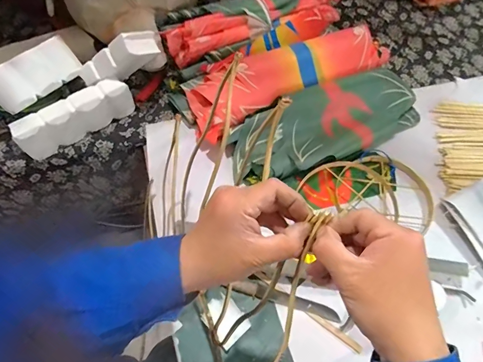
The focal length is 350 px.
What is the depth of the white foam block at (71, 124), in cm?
83.6
